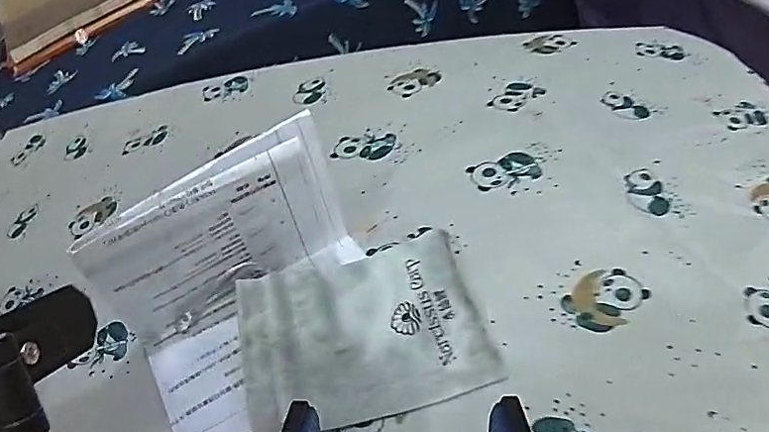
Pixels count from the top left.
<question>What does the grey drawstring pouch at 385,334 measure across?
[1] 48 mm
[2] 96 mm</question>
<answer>[2]</answer>
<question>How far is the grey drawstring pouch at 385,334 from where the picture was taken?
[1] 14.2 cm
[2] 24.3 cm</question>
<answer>[2]</answer>
